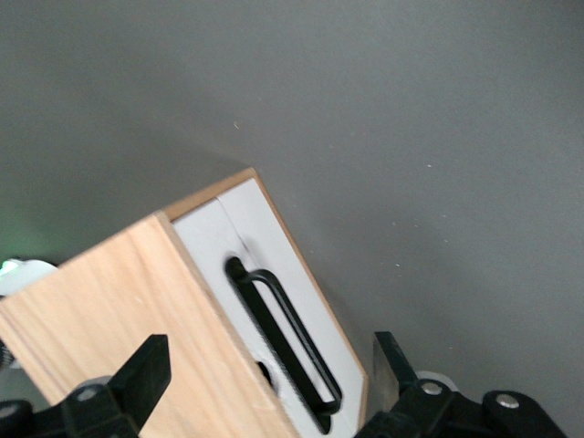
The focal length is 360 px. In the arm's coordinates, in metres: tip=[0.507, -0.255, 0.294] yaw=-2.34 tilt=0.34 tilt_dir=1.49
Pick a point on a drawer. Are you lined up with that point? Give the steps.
Drawer: pixel (235, 224)
Spot straight below the gripper: (348, 201)
Error right in the image ≈ -0.103 m
Error up in the image ≈ 0.000 m
Image right, in the arm's axes = (cos(yaw), sin(yaw)) = (cos(-2.34), sin(-2.34)) = (-0.696, -0.718)
Image up, in the arm's axes = (-sin(yaw), cos(yaw)) = (0.718, -0.696)
Move = error right · image right + error up · image up = -0.103 · (-0.696, -0.718) + 0.000 · (0.718, -0.696) = (0.072, 0.074) m
Target = tip + move = (0.507, -0.255) + (0.072, 0.074) = (0.579, -0.181) m
Distance to move = √(0.072² + 0.074²) = 0.103 m
Lined up (within 0.02 m)? 0.103 ≥ 0.02, so no
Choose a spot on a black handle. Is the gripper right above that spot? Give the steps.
Black handle: pixel (321, 410)
Spot straight below the gripper: (348, 201)
Error right in the image ≈ -0.004 m
Error up in the image ≈ -0.171 m
Image right, in the arm's axes = (cos(yaw), sin(yaw)) = (cos(-2.34), sin(-2.34)) = (-0.696, -0.718)
Image up, in the arm's axes = (-sin(yaw), cos(yaw)) = (0.718, -0.696)
Move = error right · image right + error up · image up = -0.004 · (-0.696, -0.718) + (-0.171) · (0.718, -0.696) = (-0.120, 0.122) m
Target = tip + move = (0.507, -0.255) + (-0.120, 0.122) = (0.387, -0.133) m
Distance to move = √((-0.120)² + 0.122²) = 0.171 m
Lined up (within 0.02 m)? 0.171 ≥ 0.02, so no
